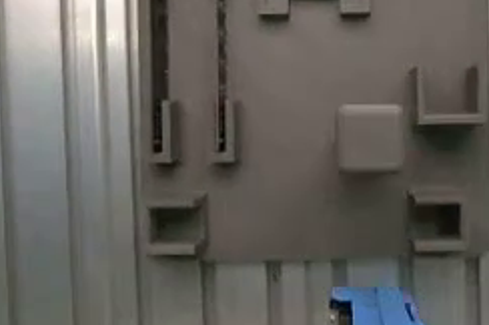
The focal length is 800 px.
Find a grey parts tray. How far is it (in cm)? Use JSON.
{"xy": [313, 23], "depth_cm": 46.7}
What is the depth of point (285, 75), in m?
0.469
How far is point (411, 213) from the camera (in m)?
0.461
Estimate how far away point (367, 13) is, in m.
0.457
